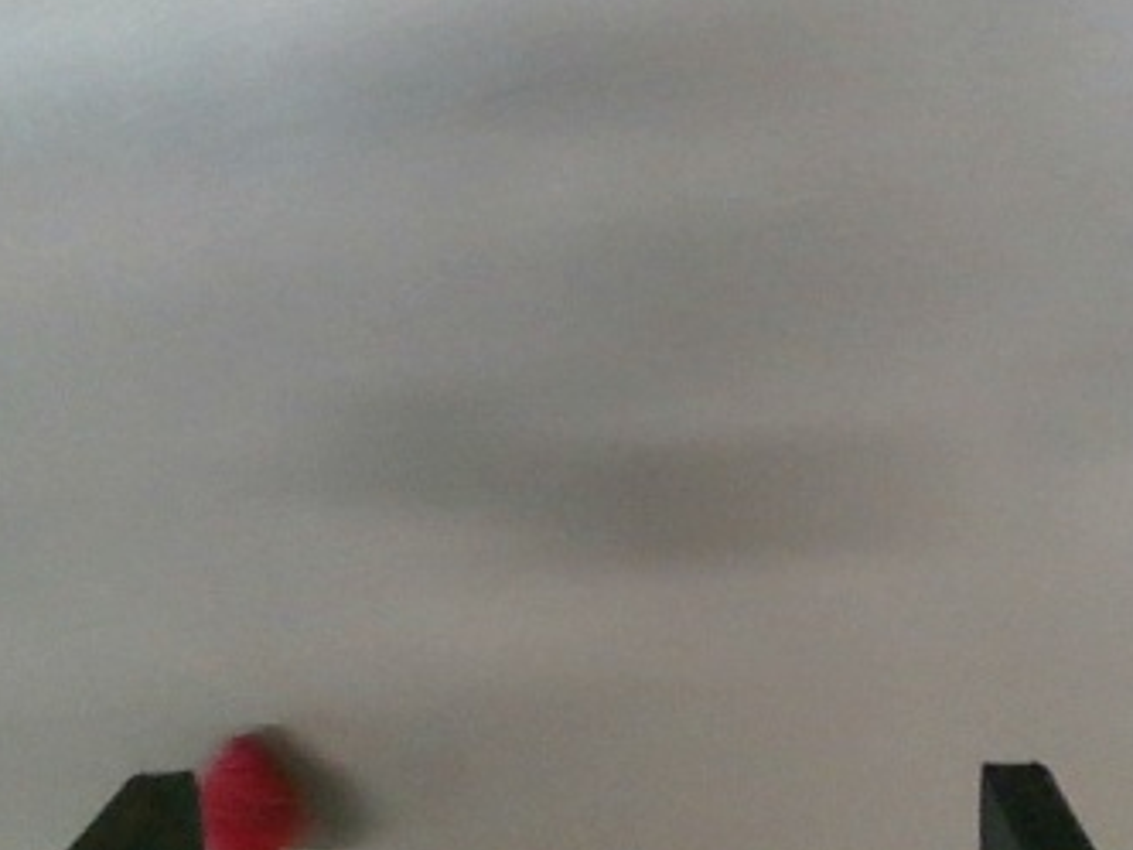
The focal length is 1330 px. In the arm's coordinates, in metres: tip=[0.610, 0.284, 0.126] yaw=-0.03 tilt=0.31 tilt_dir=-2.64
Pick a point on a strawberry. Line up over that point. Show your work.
Strawberry: pixel (250, 810)
Going straight down, the gripper lands at: (788, 422)
Gap right in the image: about -0.136 m
Gap up in the image: about -0.114 m
Image right, in the arm's axes = (cos(yaw), sin(yaw)) = (cos(-0.03), sin(-0.03)) = (1.000, -0.030)
Image up, in the arm's axes = (-sin(yaw), cos(yaw)) = (0.030, 1.000)
Move = gap right * image right + gap up * image up = -0.136 * (1.000, -0.030) + (-0.114) * (0.030, 1.000) = (-0.139, -0.110) m
New position = tip + move = (0.610, 0.284) + (-0.139, -0.110) = (0.471, 0.174) m
Length of the move = sqrt((-0.139)^2 + (-0.110)^2) = 0.177 m
Lined up before moving (within 0.02 m)? 0.177 >= 0.02, so no
